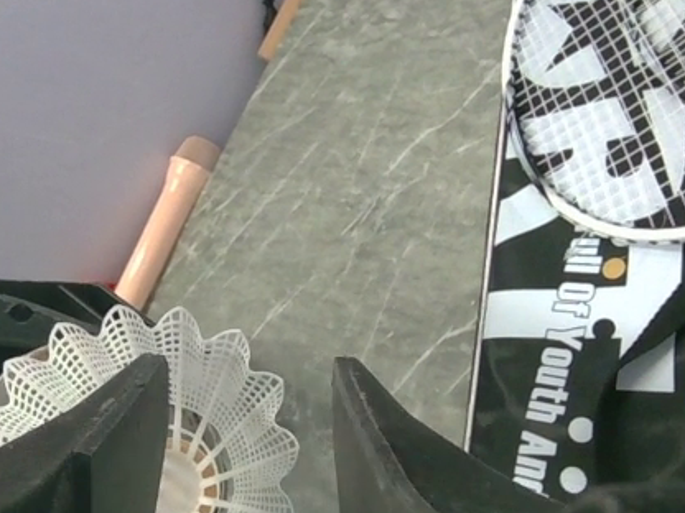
Need the farther of the point at [84, 484] and the point at [422, 165] from the camera. -> point at [422, 165]
Tell me the distance between the camera and the point at [577, 32]. Report lengths in centimeters. Number only. -> 45.5
how far between the point at [638, 364] and the point at [84, 484]
Report lengths in centimeters. Number only. -> 32.1
Based on this photo, what's the distance between the point at [274, 347] and the point at [343, 206] in centimeters? Number only. -> 12.2
Farther one, the point at [274, 347] or the point at [638, 364]? -> point at [274, 347]
